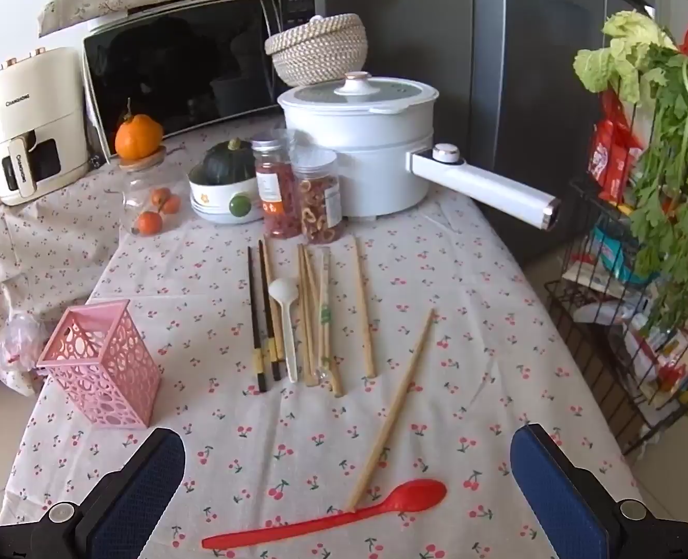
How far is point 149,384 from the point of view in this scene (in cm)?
33.1

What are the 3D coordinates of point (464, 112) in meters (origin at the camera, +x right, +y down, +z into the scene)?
(0.234, -0.333, 0.678)

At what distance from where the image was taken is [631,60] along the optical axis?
264 mm

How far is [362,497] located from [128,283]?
0.43 metres

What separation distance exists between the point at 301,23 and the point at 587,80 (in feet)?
1.83

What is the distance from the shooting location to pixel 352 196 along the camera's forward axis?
0.54 metres

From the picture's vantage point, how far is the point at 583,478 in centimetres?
7.0

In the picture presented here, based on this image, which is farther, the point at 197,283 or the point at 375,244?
the point at 375,244

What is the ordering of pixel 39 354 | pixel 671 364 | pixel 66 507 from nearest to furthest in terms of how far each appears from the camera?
pixel 66 507 → pixel 671 364 → pixel 39 354

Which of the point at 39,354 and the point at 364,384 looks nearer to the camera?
the point at 364,384

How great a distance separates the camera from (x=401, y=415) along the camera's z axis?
314mm

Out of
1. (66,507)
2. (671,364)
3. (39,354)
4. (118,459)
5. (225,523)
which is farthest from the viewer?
(39,354)

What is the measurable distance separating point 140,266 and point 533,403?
539mm

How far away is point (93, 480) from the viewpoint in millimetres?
259

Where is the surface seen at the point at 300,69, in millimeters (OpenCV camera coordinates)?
(-71, -344, 556)

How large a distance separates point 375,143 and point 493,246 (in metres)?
0.22

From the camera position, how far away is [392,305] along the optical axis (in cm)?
42.8

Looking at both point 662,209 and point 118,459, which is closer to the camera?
point 662,209

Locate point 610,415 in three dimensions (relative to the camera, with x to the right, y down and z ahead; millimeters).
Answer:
(401, 196, 447)

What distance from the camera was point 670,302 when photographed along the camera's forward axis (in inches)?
11.06

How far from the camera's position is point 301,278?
18.55 inches

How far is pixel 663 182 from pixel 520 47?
46.2 centimetres

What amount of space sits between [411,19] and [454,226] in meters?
0.50
